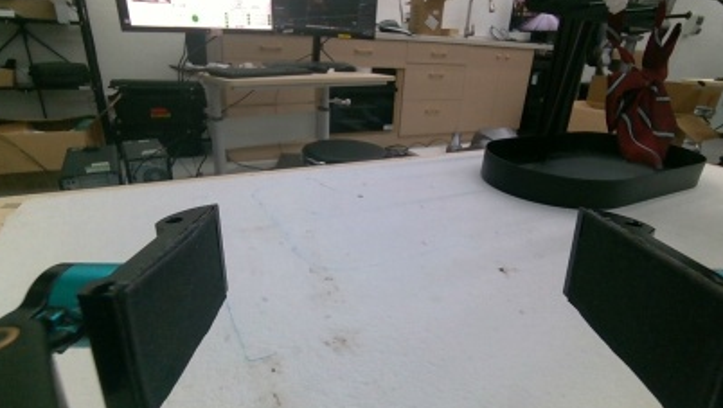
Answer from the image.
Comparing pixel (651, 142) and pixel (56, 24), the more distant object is pixel (56, 24).
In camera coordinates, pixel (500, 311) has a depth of 0.22 metres.
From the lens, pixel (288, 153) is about 2.11 metres away.
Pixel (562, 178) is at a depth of 0.37 metres.
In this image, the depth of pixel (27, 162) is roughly 2.00 metres.
